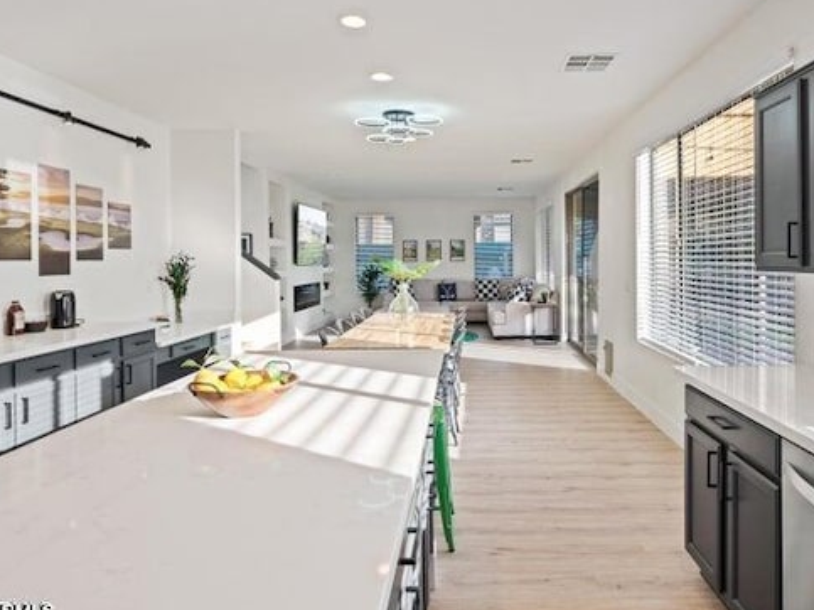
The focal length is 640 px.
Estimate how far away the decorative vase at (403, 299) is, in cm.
596.9
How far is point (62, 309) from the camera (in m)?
4.363
